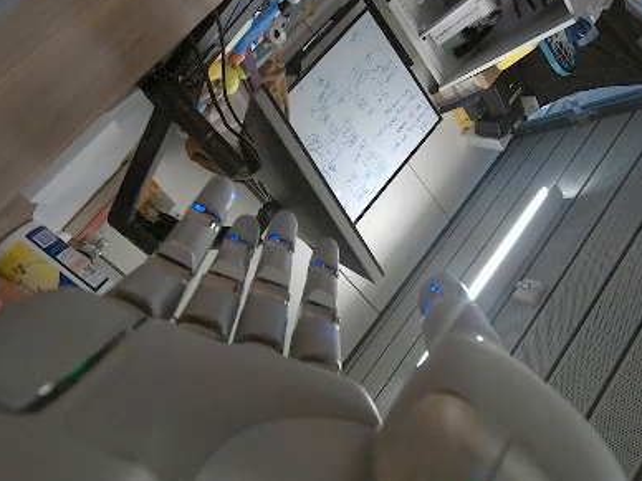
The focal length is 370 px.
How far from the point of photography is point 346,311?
8.506ft

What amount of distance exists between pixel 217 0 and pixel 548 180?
99.73 inches

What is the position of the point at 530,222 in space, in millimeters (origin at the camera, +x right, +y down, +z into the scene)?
(1221, -95, 2108)

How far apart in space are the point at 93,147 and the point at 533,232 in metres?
2.235

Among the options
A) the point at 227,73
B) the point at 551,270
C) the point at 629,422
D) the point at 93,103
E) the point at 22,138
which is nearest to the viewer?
the point at 22,138

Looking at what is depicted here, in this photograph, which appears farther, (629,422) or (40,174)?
(629,422)

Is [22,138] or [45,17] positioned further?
[22,138]

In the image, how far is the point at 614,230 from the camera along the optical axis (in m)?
1.788

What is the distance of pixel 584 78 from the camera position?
2.210m

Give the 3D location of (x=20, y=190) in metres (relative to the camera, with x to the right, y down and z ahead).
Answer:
(-0.342, -0.051, 0.429)

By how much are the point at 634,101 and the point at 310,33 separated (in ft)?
6.783

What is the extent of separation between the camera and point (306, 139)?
217.6cm

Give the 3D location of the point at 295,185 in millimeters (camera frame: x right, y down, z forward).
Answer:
(-47, -93, 691)

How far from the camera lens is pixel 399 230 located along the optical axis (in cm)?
275.0

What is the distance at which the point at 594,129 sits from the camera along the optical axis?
2.442 m

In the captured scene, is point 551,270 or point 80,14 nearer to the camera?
point 80,14

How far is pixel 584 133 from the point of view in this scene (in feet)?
8.157

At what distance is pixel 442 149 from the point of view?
9.396 feet

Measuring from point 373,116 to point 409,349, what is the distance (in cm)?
137.9

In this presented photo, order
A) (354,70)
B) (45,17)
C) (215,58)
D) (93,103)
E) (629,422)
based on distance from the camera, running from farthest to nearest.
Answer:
(354,70), (629,422), (215,58), (93,103), (45,17)

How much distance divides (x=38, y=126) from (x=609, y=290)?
79.29 inches

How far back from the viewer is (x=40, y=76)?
11.80 inches

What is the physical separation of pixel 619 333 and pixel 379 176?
1.457m
